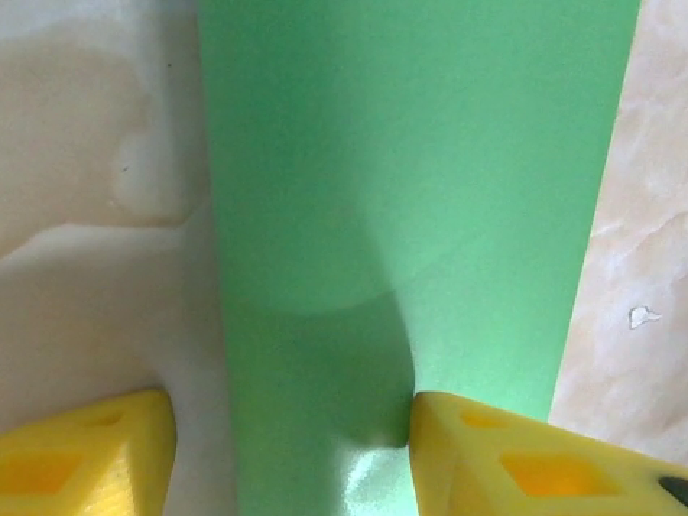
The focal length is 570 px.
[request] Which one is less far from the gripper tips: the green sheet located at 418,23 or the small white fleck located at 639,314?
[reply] It's the green sheet that's closer.
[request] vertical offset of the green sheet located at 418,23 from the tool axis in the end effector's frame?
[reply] Move the gripper 0.060 m up.
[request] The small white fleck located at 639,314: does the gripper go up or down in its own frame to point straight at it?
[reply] Go down.
